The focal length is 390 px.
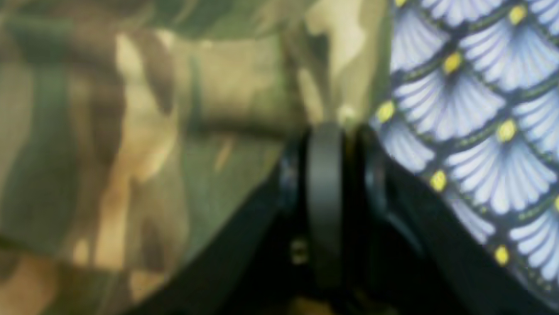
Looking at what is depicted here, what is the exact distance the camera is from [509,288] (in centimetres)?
5.7

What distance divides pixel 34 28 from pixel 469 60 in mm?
127

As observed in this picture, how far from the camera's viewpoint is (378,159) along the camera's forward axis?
0.304 ft

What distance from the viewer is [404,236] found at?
0.07 m

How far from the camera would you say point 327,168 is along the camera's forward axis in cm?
9.2

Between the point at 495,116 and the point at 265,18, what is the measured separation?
77 millimetres

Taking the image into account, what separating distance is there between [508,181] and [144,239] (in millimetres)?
105

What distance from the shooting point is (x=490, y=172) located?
110 mm

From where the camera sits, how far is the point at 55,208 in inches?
4.36

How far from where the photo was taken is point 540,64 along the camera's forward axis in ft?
0.38

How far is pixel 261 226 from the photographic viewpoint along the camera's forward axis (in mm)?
79

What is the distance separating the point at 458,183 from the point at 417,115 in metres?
0.02

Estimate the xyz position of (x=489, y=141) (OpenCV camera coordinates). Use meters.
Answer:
(0.064, -0.005, 0.111)

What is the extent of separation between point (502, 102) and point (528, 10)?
3.3 cm

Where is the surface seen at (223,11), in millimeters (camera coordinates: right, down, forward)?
(-16, -45, 129)

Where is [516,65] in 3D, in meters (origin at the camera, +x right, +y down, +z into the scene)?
(0.075, -0.030, 0.115)

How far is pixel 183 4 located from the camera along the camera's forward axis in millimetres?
130

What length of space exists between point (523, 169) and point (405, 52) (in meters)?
0.05
